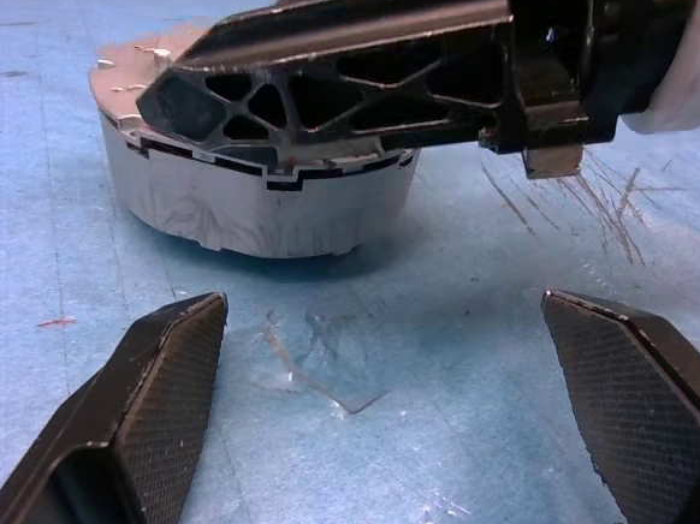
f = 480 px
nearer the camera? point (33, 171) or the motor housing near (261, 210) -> The motor housing near (261, 210)
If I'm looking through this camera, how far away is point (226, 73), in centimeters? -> About 8.1 cm
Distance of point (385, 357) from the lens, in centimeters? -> About 11.8 cm
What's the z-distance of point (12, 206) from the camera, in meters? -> About 0.136 m
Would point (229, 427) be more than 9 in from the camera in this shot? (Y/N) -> N
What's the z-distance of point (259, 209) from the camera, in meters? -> About 0.119 m
